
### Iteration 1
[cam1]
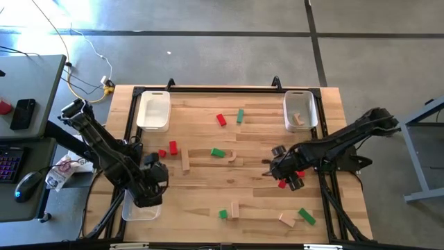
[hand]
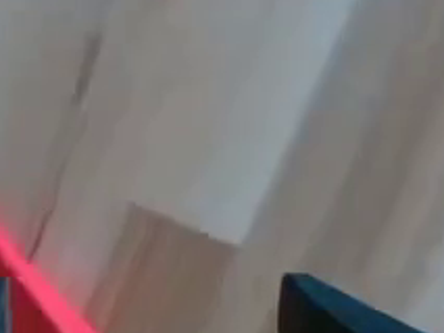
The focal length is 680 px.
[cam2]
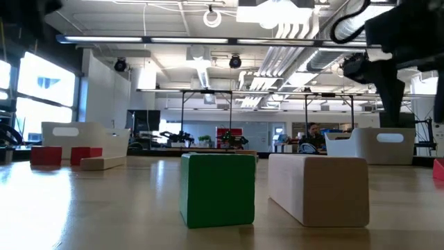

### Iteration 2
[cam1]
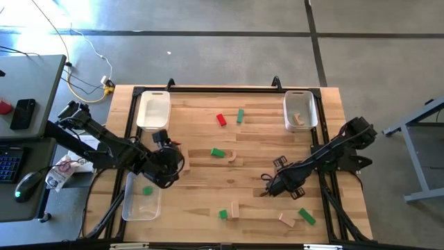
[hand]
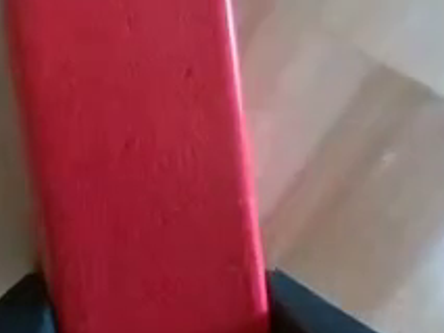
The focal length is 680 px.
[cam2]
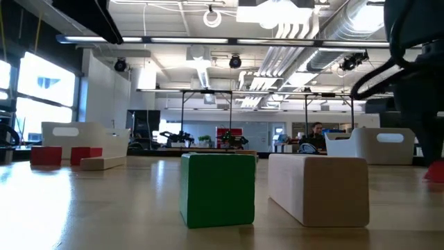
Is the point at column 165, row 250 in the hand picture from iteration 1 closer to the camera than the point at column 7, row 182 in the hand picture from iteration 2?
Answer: No.
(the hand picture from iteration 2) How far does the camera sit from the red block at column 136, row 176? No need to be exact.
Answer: ~3 inches.
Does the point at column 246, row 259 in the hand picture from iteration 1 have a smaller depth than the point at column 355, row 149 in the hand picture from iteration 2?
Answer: No.
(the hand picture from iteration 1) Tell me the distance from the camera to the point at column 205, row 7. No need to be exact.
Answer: ~7 inches.
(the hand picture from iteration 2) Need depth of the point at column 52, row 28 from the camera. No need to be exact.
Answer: ~3 inches.
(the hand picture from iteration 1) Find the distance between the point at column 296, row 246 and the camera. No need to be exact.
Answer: ~8 inches.
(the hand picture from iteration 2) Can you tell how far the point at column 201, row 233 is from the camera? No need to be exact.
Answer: ~3 inches.
